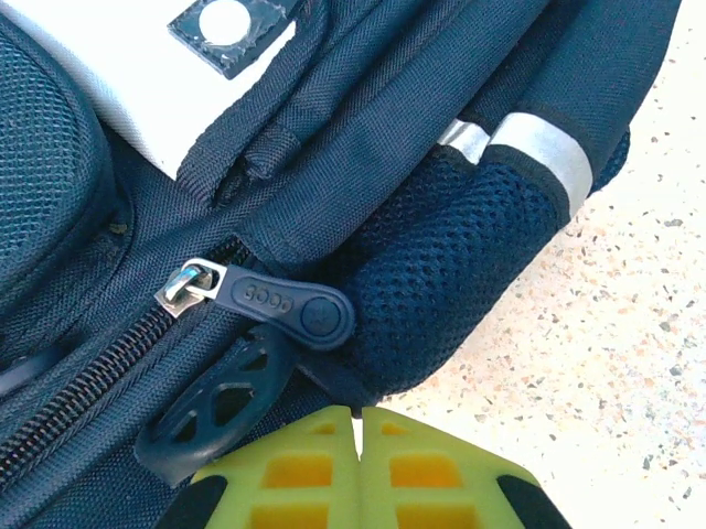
[request] Tell me if the grey reflective strip at pixel (519, 143) is beyond 18 cm from the camera. Reply YES or NO.
[reply] NO.
[request] Guess how far the spot at pixel (265, 76) is from the lens.
[reply] 11.0 cm.
[request] I need the actual distance from the grey reflective strip at pixel (519, 143) to the spot at pixel (373, 376), not the on-screen one.
[reply] 6.3 cm.
